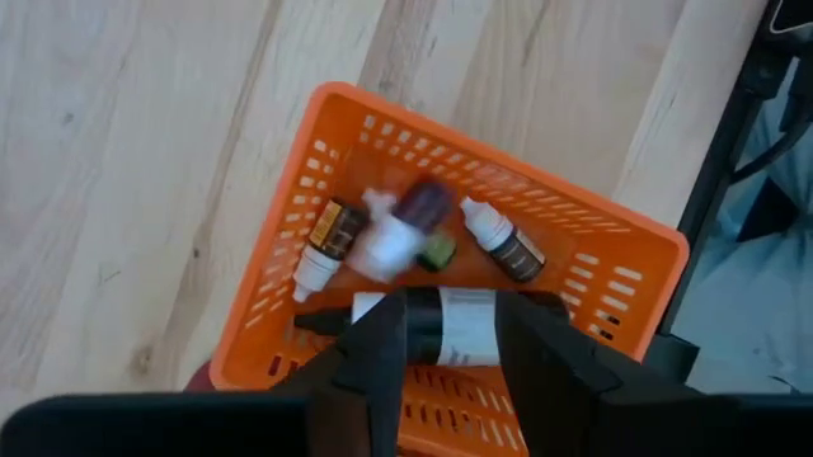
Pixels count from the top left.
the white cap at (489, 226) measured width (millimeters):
15
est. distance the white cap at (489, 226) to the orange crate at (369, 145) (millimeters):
65
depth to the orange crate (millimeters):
179
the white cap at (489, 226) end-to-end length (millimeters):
27
